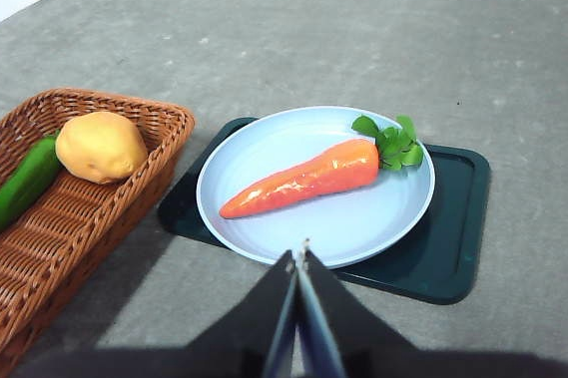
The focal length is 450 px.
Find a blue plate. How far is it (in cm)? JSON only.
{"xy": [352, 225], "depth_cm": 36.0}
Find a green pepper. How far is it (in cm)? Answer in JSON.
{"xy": [35, 174], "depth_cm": 40.5}
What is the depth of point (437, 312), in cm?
30.8
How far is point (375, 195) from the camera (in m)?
0.381
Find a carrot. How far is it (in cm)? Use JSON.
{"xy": [345, 167], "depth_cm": 36.8}
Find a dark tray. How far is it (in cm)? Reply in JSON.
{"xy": [430, 266], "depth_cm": 32.8}
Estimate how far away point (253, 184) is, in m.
0.406
